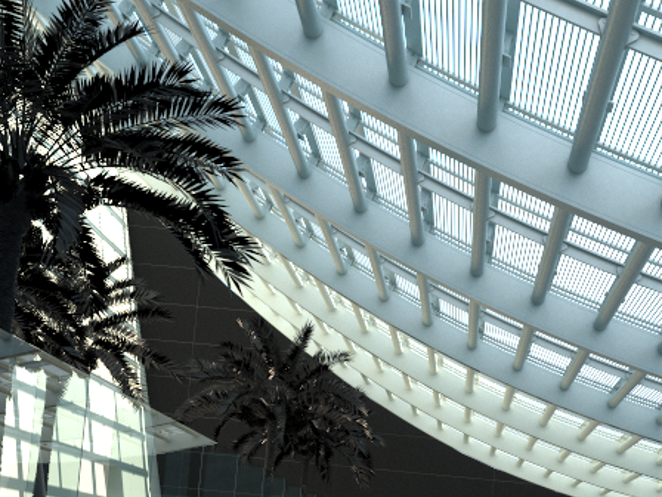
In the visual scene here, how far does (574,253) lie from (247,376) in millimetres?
16069

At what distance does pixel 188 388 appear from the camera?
44082 mm

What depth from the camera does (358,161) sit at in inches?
699

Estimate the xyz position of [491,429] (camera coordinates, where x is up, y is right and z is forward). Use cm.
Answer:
(-501, 453, 3622)

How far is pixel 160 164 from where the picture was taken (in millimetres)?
13449

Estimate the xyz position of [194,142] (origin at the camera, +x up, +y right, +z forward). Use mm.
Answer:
(1069, -1438, 14341)

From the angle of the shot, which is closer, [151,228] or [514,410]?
[514,410]

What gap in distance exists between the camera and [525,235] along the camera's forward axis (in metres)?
15.8

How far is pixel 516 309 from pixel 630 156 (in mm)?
6077

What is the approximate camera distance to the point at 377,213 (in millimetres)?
19091

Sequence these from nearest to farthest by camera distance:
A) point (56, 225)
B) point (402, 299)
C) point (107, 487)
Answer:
point (56, 225), point (107, 487), point (402, 299)

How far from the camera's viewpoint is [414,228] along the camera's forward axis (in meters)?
18.0

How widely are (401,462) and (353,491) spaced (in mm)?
1875

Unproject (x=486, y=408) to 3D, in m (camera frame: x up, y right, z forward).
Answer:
(-3.70, 3.68, 30.34)

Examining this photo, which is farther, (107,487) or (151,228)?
(151,228)

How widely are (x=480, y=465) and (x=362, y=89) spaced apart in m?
31.0

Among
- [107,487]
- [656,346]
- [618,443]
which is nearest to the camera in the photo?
[107,487]

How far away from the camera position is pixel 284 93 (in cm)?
1650

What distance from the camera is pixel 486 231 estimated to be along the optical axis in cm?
1656

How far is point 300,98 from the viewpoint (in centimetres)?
1715

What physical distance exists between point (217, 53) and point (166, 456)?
491 centimetres

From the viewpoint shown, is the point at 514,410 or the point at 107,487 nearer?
the point at 107,487

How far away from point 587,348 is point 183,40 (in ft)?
22.6
